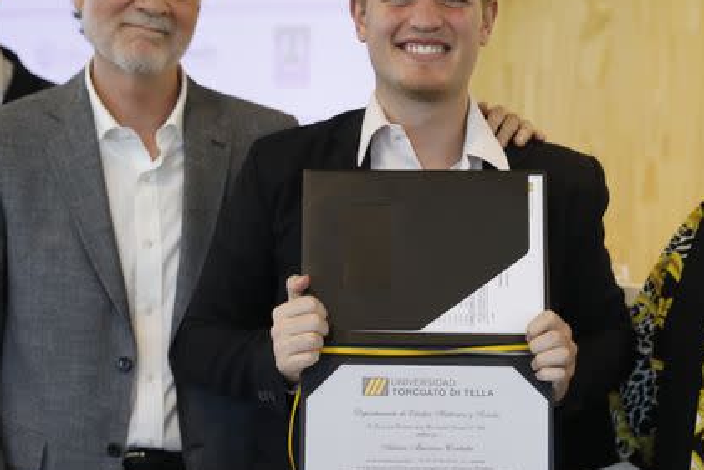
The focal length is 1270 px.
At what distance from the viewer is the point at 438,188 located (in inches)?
61.1

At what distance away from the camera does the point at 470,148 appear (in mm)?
1681

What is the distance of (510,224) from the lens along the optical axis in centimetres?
154

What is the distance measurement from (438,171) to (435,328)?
0.64 feet

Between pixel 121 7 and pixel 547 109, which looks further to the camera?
pixel 547 109

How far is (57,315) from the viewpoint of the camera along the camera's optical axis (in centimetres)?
183

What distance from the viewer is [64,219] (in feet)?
6.09

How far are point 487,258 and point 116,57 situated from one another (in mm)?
723

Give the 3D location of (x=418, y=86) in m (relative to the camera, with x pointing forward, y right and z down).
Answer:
(1.62, 0.09, -0.19)

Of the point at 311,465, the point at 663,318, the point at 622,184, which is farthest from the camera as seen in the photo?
the point at 622,184

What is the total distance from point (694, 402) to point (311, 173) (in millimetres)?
612

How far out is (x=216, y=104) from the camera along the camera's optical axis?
6.64 feet

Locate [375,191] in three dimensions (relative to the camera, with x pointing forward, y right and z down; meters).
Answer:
(1.56, 0.03, -0.05)

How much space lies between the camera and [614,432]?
1.83 meters

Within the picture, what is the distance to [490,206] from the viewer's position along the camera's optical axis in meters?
1.55

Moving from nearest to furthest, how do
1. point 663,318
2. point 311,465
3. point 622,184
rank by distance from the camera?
point 311,465, point 663,318, point 622,184

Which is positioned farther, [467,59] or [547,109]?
[547,109]

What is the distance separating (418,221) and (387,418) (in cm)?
24

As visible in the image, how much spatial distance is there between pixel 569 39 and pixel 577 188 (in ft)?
10.1

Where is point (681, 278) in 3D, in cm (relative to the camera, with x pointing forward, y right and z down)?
(178, 47, 6)

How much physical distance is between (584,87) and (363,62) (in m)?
0.99

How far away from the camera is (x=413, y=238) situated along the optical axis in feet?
5.07

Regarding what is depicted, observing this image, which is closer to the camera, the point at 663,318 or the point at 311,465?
the point at 311,465
